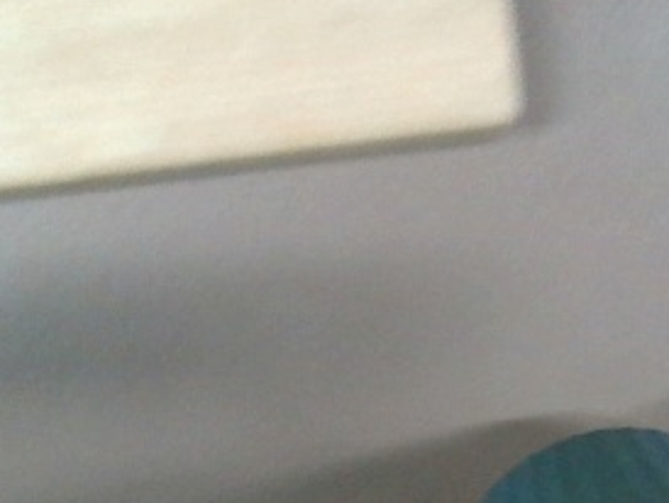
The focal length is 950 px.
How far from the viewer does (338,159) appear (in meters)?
0.228

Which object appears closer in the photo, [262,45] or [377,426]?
[262,45]

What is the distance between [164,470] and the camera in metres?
0.249

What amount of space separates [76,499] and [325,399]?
0.235ft

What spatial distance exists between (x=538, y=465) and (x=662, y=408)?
4.4 centimetres

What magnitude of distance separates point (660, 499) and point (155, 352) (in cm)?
13.9

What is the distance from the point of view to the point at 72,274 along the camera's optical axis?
24.8 centimetres

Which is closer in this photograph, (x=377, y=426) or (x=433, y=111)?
(x=433, y=111)

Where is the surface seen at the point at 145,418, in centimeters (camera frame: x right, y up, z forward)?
(-4.8, -4.3, 24.9)

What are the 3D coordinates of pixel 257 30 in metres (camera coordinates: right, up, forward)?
(-0.015, 0.047, 0.216)

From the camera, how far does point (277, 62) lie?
21.6 centimetres

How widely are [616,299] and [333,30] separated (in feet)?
0.295

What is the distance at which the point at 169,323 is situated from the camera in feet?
0.801

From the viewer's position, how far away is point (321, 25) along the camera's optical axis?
0.213 metres

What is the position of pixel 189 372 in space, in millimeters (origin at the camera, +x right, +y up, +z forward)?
(-36, -31, 245)

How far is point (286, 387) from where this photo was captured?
24.1cm

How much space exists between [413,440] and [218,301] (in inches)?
2.33

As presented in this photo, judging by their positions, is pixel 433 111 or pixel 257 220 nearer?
pixel 433 111

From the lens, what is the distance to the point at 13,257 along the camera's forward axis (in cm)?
25.0

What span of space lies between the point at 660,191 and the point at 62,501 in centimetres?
17.2

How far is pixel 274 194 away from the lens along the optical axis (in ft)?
0.764
